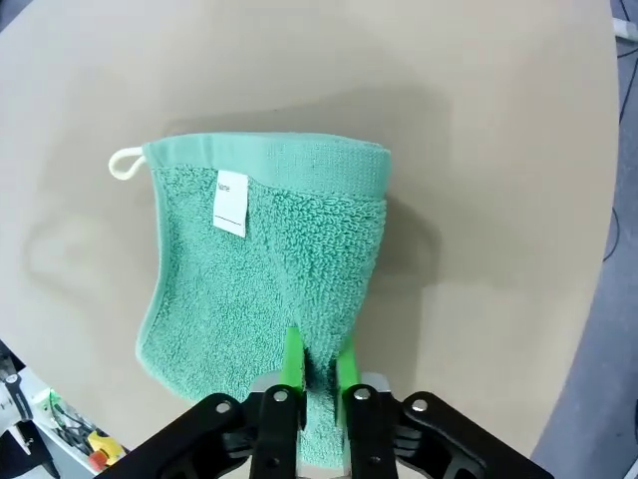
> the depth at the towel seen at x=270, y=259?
roughly 16.4 cm
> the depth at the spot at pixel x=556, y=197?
roughly 15.1 cm
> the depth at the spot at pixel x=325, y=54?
roughly 17.8 cm
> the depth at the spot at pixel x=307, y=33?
roughly 17.8 cm
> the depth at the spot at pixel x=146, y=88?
roughly 22.9 cm
